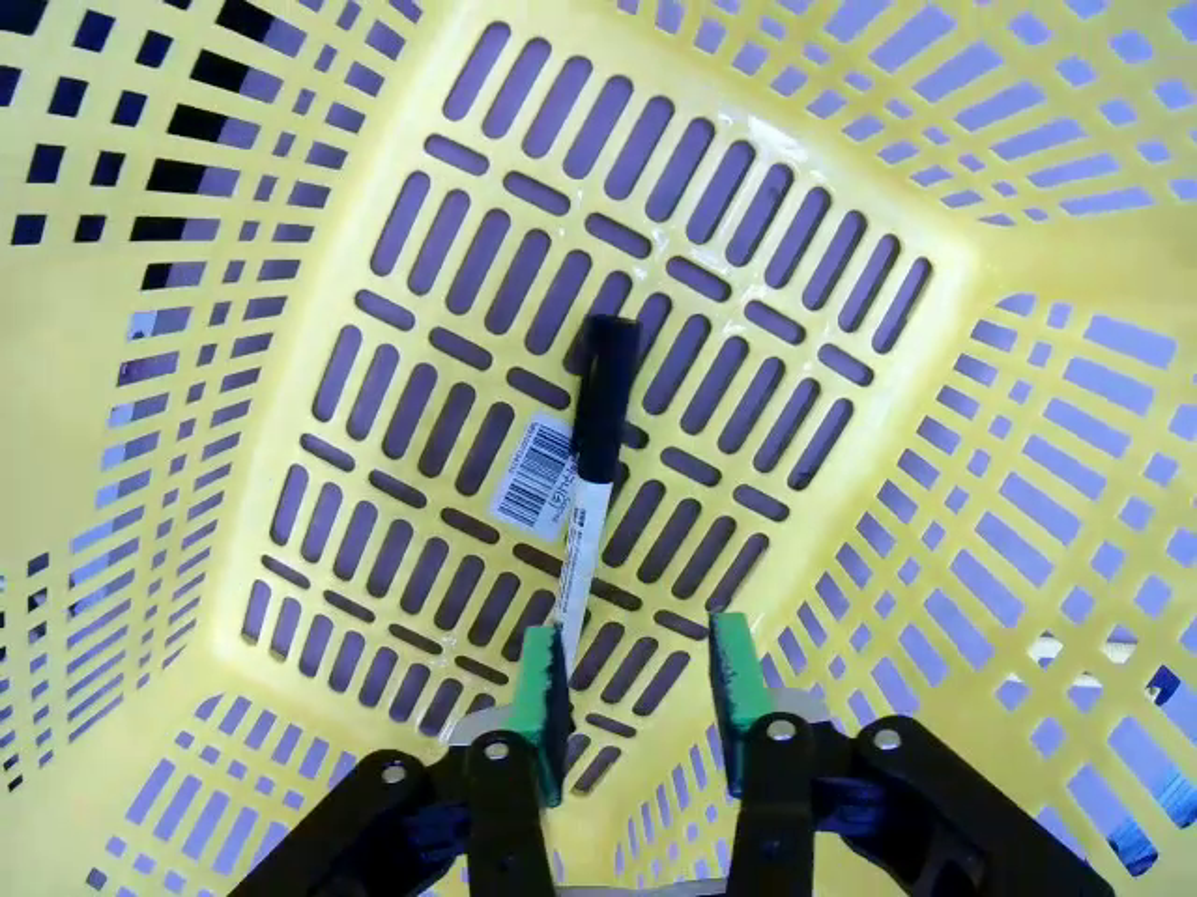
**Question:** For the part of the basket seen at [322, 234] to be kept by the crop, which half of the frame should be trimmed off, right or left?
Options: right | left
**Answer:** right

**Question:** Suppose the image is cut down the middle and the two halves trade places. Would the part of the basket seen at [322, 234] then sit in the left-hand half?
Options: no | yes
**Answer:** no

